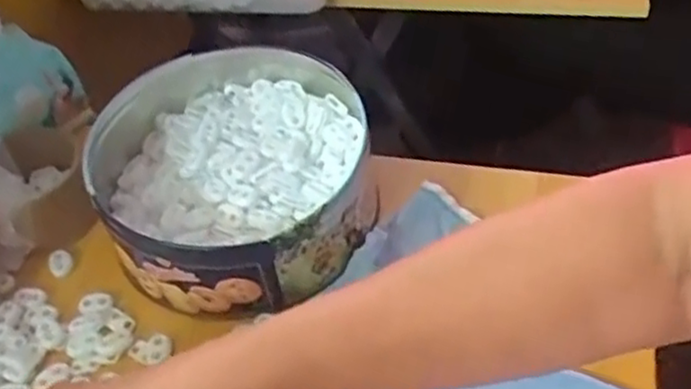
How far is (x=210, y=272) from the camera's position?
0.416 meters

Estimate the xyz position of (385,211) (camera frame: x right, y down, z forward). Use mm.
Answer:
(31, 13, 548)

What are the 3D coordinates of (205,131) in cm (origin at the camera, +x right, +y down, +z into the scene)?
(-10.1, -4.6, 51.0)

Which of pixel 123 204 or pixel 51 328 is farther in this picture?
pixel 123 204

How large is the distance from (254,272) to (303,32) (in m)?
0.662

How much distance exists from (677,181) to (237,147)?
0.969ft

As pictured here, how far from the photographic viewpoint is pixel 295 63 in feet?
1.707

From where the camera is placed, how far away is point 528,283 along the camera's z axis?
0.296 meters

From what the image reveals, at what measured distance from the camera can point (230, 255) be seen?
0.405 meters

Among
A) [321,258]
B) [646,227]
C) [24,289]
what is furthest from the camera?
[24,289]

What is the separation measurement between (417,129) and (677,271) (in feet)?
2.591

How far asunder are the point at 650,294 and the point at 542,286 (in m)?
0.050

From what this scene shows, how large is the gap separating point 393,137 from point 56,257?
26.95 inches

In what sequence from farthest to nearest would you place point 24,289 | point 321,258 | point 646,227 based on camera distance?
point 24,289
point 321,258
point 646,227

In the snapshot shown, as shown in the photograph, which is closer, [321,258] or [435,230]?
[321,258]

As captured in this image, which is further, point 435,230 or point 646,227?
point 435,230

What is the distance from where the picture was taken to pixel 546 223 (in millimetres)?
308

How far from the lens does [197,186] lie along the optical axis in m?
0.486

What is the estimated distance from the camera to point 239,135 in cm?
50.6

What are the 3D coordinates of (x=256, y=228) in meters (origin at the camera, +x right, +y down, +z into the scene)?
(-0.057, 0.022, 0.458)

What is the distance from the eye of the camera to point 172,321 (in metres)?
0.456

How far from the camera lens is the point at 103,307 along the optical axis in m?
0.461

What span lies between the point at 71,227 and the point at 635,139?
70.9 centimetres
